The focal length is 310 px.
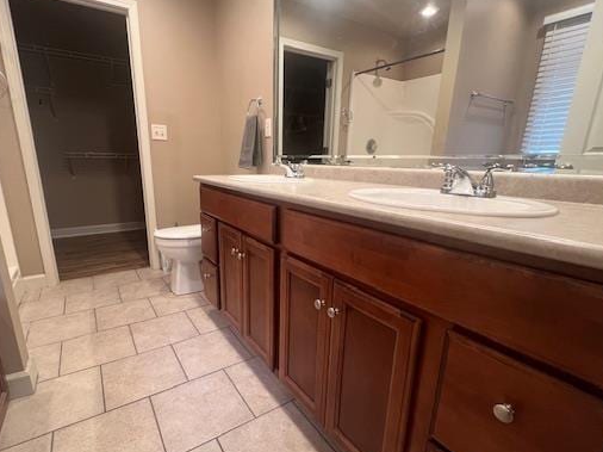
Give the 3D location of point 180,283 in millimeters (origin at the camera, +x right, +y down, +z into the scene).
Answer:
(-903, 426, 2162)

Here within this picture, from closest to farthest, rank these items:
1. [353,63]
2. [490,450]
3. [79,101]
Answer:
1. [490,450]
2. [353,63]
3. [79,101]

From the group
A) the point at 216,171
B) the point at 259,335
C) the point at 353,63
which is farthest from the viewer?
the point at 216,171

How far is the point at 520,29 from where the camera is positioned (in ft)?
3.32

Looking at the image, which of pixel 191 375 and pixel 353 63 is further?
pixel 353 63

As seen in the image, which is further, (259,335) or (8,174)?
(8,174)

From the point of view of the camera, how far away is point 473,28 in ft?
3.79

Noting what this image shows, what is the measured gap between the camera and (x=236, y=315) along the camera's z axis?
147cm

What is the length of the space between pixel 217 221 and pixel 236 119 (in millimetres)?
1195

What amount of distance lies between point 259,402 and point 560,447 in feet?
3.38

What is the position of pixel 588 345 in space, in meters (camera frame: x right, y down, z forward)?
(0.40, 0.17, 0.46)

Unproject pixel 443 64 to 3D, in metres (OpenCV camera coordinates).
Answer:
(0.53, -0.60, 1.24)

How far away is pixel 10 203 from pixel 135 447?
1.96 m

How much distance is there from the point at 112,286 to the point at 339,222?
84.0 inches

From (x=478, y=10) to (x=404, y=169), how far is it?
0.57 meters

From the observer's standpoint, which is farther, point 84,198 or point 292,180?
point 84,198

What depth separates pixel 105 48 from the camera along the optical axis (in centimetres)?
337

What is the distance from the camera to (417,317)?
0.68 m

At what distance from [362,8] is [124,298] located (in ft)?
7.35

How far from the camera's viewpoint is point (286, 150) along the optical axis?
2.02 meters

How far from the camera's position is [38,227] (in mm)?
2063

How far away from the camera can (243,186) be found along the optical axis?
48.8 inches

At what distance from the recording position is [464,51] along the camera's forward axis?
1.18 meters
